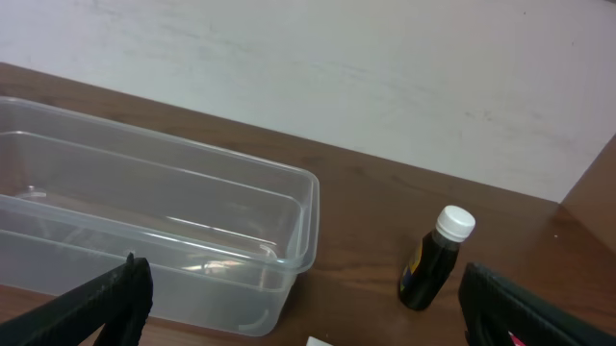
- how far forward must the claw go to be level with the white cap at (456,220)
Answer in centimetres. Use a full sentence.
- The approach-axis offset between the TCP and the white cap at (456,220) is 16.4 centimetres.
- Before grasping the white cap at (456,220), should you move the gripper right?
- yep
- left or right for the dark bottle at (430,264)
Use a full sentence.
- Aligning the TCP with the dark bottle at (430,264) requires a shift to the right.
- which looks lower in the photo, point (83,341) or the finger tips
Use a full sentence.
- In the photo, point (83,341) appears lower than the finger tips.
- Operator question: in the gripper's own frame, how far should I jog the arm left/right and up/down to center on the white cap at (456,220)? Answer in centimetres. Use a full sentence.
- Aligning the claw with the white cap at (456,220) in the tool frame takes 13.4 centimetres to the right and 8.4 centimetres down.
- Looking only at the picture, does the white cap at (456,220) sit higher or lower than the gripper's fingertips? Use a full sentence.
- In the picture, the white cap at (456,220) appears higher than the gripper's fingertips.
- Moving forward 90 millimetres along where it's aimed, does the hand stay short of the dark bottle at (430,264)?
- yep
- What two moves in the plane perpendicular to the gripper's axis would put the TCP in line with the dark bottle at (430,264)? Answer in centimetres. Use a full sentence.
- The alignment correction needed for the dark bottle at (430,264) in the gripper's own frame is 11.8 centimetres to the right and 13.2 centimetres down.
